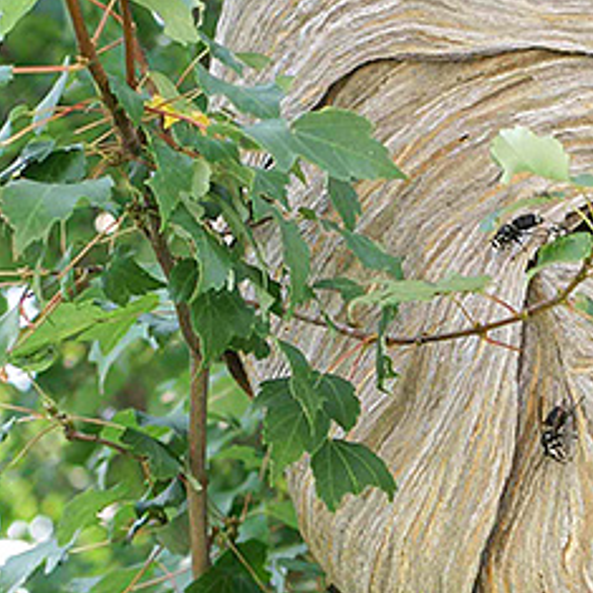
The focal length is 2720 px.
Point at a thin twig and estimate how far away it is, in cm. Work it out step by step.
Position in the image: (198, 468)
Opposite edges: (195, 352), (198, 576)
Size in the image = sqrt((198 - 195)^2 + (576 - 352)^2) = 224 px
Actual size ≈ 7.5 cm
Distance from the camera = focal length * actual size / size in the image = 2720 * 7.5 / 224 = 91.1 cm
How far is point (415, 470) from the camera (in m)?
0.833
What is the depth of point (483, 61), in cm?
87.1
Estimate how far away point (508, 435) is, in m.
0.819
